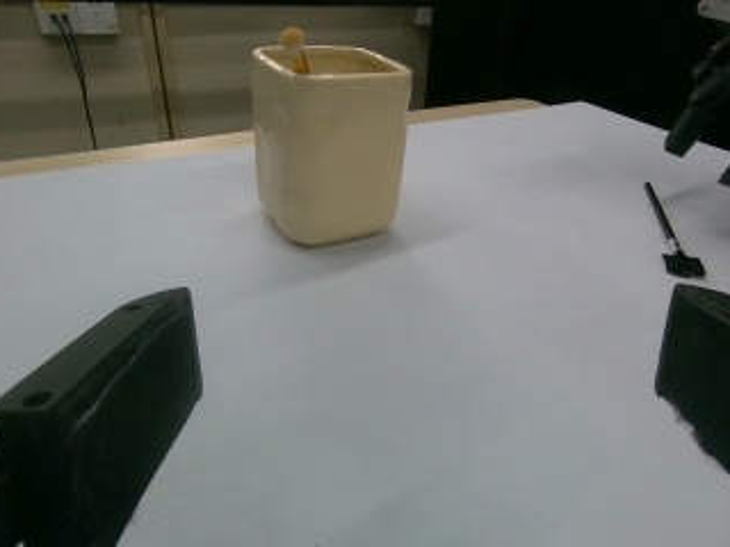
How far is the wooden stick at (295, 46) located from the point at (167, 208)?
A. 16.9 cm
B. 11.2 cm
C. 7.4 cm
A
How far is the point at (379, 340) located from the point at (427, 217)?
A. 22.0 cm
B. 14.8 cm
B
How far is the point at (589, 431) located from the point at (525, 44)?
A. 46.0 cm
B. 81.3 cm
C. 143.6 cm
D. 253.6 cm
C
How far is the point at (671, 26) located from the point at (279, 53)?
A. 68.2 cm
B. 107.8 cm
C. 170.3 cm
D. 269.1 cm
B
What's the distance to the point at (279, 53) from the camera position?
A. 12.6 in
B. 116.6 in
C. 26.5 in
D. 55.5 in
A
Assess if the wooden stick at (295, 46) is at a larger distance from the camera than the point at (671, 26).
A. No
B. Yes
A
